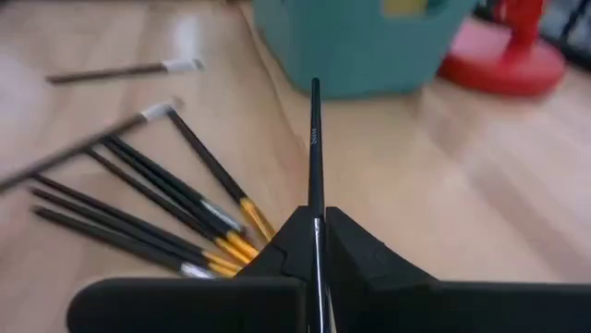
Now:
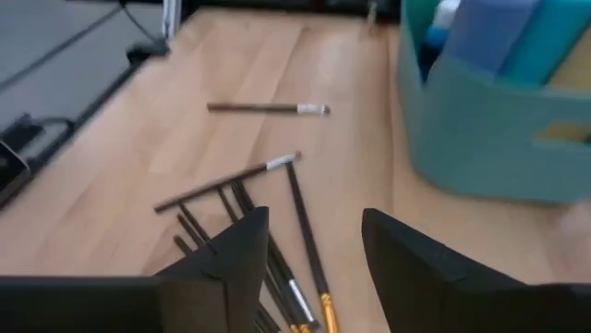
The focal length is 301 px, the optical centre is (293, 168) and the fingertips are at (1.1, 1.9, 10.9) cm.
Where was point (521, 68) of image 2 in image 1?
out of view
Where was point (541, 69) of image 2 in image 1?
out of view
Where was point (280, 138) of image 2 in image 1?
[151, 95]
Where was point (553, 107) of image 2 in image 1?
out of view
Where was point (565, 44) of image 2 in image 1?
out of view
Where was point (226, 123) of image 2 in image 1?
[79, 91]
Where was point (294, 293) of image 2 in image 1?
[208, 210]
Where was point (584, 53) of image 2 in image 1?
out of view
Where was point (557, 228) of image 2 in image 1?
[421, 114]
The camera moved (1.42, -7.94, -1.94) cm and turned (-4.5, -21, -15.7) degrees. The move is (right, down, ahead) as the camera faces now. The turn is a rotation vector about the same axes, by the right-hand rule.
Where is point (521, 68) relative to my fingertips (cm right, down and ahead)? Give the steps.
In image 1: out of view, so can't triangulate
Depth by eye ≈ 24.3 cm
Right of the camera ≈ 18.7 cm
Down from the camera ≈ -8.2 cm
Offset = (right, down, depth) − fingertips = (18.7, -8.2, 24.3) − (1.1, 1.9, 10.9) = (17.6, -10.1, 13.4) cm
Between the fingers? no
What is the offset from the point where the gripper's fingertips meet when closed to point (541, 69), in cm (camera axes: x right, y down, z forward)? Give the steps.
In image 1: out of view, so can't triangulate
Depth by eye ≈ 23.4 cm
Right of the camera ≈ 19.6 cm
Down from the camera ≈ -7.8 cm
Offset = (right, down, depth) − fingertips = (19.6, -7.8, 23.4) − (1.1, 1.9, 10.9) = (18.5, -9.7, 12.5) cm
Between the fingers? no
